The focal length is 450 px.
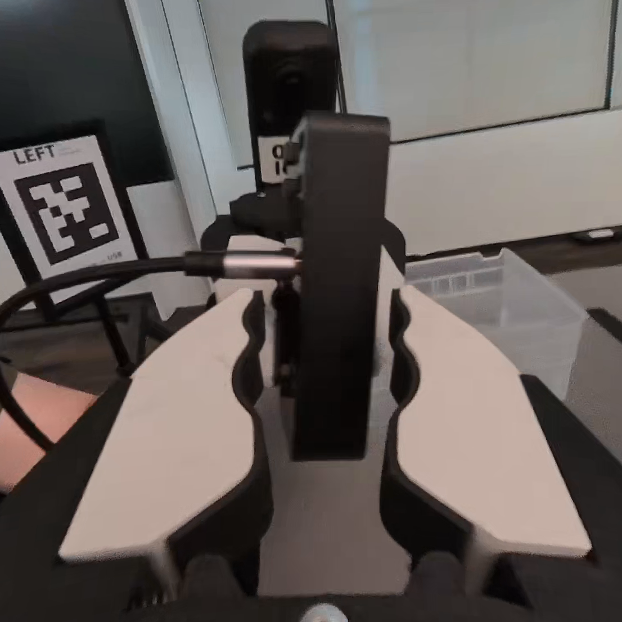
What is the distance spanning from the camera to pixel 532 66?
101.39 inches

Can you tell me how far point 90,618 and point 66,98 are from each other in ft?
5.200

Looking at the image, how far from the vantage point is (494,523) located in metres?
0.064

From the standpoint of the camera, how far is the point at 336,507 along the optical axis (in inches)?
15.21

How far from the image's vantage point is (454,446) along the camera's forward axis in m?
0.076

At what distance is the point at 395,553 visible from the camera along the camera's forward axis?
1.104 ft

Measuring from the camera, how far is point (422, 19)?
8.307ft

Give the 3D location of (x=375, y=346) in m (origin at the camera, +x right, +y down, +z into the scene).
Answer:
(0.021, 0.012, 0.139)

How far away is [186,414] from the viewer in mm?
85

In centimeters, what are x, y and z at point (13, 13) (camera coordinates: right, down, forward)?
(-78.6, -79.1, 126.7)

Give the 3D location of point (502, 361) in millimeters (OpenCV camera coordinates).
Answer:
(42, 11, 95)

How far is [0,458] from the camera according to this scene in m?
0.408

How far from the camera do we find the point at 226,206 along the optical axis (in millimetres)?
2927
